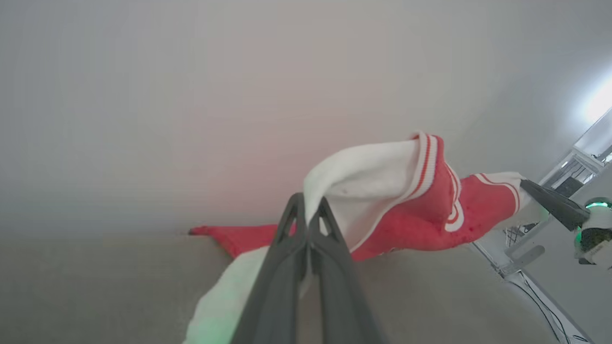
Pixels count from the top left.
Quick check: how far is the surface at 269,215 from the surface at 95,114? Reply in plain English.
Going straight from the surface at 269,215 to the surface at 95,114 covers 28.3 centimeters.
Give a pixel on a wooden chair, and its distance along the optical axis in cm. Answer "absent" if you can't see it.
absent
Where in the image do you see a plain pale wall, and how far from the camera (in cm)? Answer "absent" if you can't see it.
236,77, 29.3 centimeters
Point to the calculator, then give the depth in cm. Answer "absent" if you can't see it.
absent
